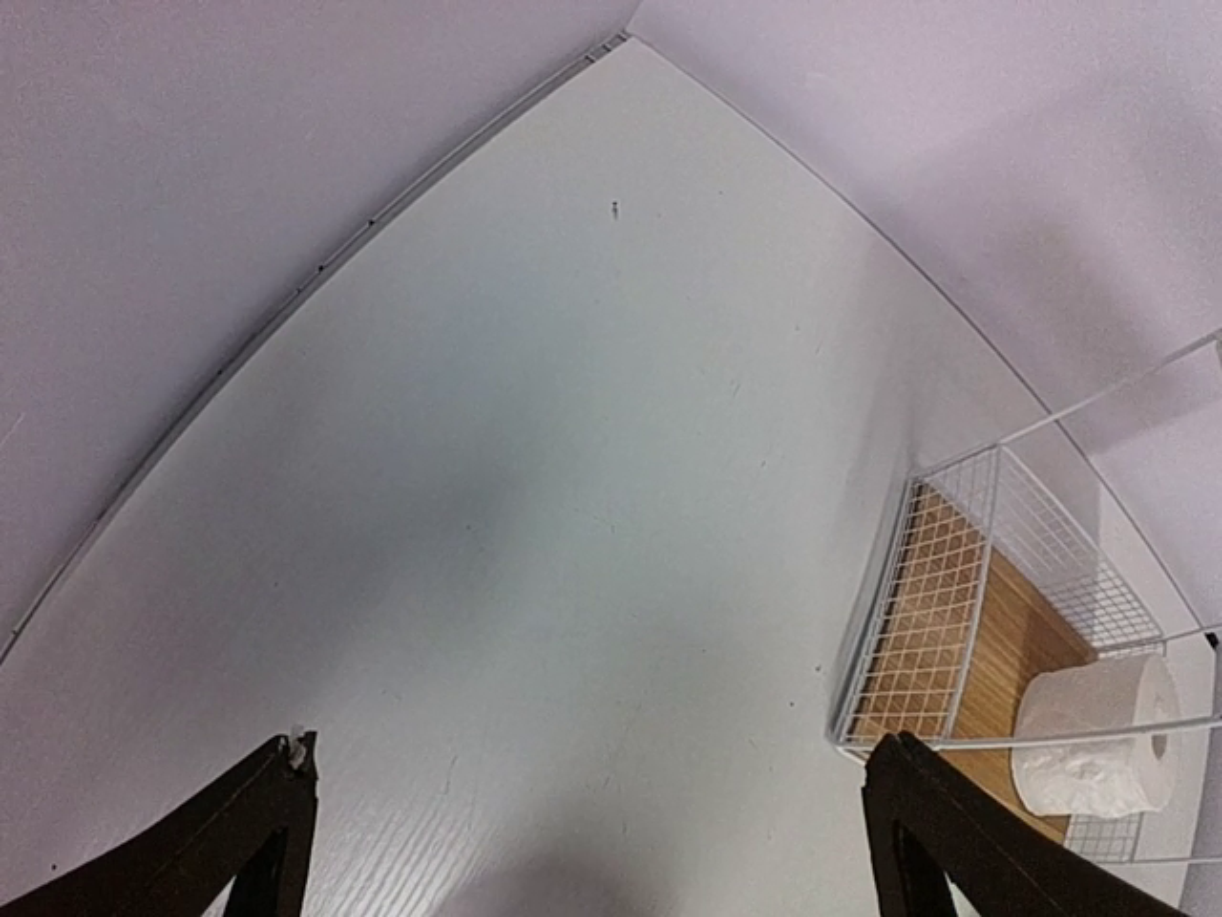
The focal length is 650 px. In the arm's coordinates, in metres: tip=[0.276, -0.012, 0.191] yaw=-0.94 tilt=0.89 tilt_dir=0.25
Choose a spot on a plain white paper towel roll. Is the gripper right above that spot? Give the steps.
Plain white paper towel roll: at (1114, 778)
Where the gripper would land: (406, 715)
Error right in the image ≈ 0.407 m
Error up in the image ≈ -0.080 m
Image right, in the arm's axes = (cos(yaw), sin(yaw)) = (cos(-0.94), sin(-0.94)) = (0.590, -0.808)
Image up, in the arm's axes = (-sin(yaw), cos(yaw)) = (0.808, 0.590)
Move = error right × image right + error up × image up = 0.407 × (0.590, -0.808) + (-0.080) × (0.808, 0.590) = (0.175, -0.376) m
New position = tip + move = (0.276, -0.012) + (0.175, -0.376) = (0.451, -0.388) m
Distance to move = √(0.175² + (-0.376)²) = 0.415 m
Lined up (within 0.02 m)? 0.415 ≥ 0.02, so no
